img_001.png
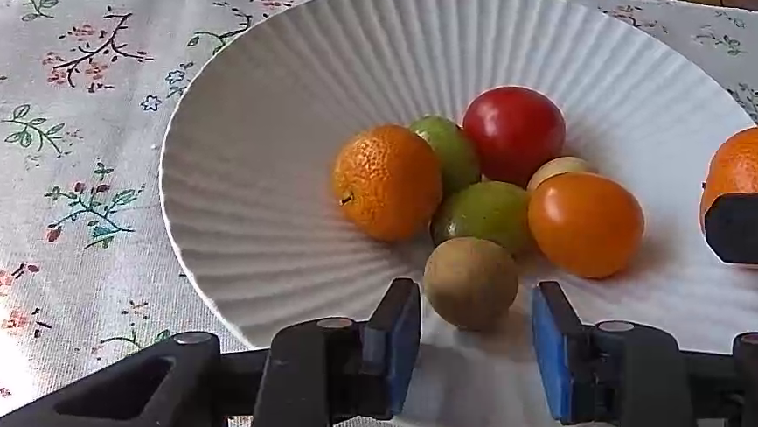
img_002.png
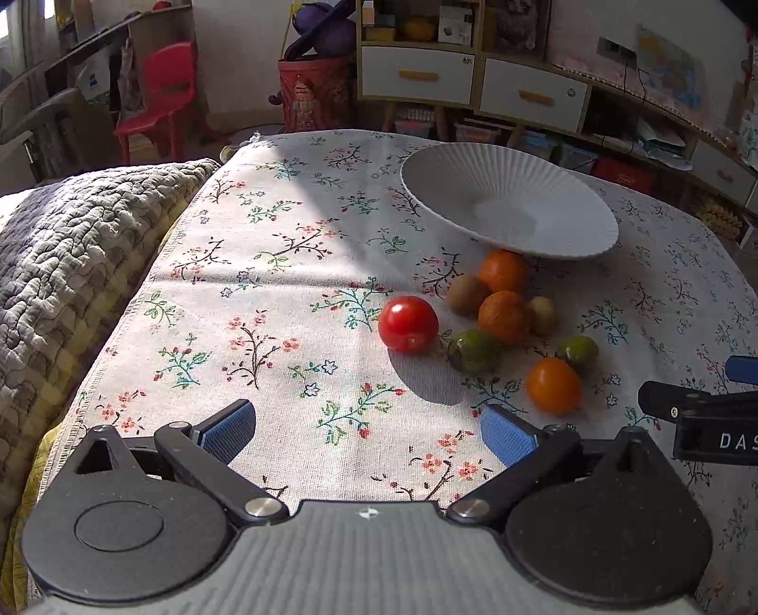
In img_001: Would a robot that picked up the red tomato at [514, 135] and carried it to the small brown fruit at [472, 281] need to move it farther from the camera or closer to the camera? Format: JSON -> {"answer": "closer"}
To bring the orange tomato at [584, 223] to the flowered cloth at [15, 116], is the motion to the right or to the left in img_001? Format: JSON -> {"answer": "left"}
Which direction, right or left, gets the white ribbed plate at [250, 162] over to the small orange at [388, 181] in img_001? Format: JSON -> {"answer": "right"}
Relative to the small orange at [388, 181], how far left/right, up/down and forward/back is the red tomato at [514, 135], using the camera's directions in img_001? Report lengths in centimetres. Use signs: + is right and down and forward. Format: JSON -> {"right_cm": 4.0, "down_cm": -1.4, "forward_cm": 3.6}
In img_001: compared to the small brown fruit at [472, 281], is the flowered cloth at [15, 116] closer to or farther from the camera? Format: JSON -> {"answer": "farther"}
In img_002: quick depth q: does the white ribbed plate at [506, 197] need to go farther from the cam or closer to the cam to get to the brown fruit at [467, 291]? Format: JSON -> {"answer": "closer"}
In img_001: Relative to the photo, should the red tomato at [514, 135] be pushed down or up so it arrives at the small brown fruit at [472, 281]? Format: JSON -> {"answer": "down"}
